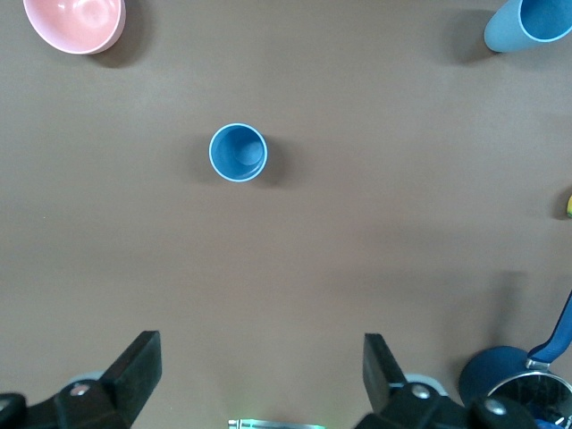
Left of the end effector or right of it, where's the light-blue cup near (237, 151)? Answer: Left.
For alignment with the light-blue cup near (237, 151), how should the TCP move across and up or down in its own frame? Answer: Left 6.9cm and up 11.8cm.
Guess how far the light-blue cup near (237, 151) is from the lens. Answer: 56.7cm.
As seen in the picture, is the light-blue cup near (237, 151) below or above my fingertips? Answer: Above.
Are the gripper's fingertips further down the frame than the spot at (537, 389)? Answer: No.
